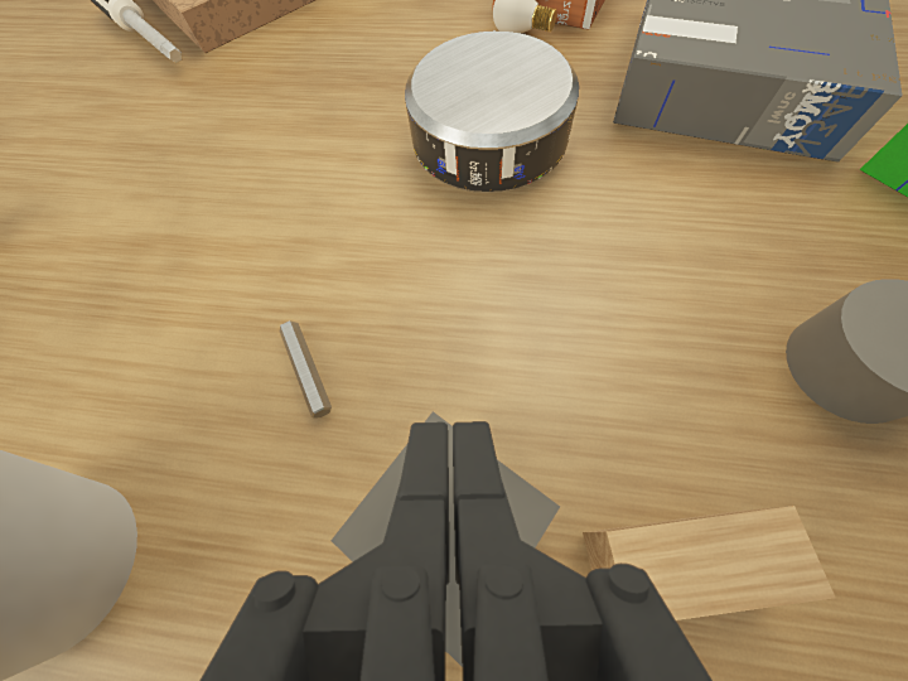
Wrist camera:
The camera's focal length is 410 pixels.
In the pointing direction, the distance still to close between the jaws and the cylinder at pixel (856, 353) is 4.1 centimeters.
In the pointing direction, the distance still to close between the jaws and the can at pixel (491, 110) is 12.0 centimeters.
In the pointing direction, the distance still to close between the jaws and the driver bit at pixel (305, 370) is 7.3 centimeters.
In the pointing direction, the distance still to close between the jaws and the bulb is 20.4 centimeters.
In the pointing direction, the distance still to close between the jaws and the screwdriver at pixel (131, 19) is 24.0 centimeters.
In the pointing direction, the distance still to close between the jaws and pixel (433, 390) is 7.1 centimeters.
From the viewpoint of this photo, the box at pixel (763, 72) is 18.7 centimeters away.
